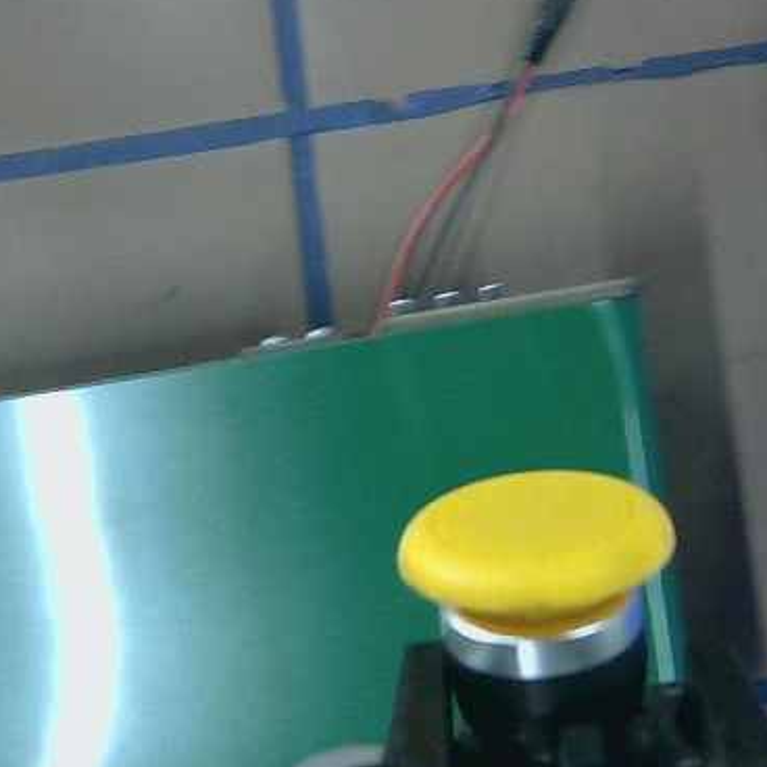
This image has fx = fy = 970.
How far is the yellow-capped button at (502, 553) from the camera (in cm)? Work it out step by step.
Actual size: about 4.1 cm
Endpoints: (399, 553), (670, 553)
Size in pixels = 670 - 399 = 271 px
Depth = focal length * actual size / size in pixels = 970 * 4.1 / 271 = 14.7 cm
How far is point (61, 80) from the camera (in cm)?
36.9
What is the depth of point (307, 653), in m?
0.301
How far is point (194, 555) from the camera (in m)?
0.302
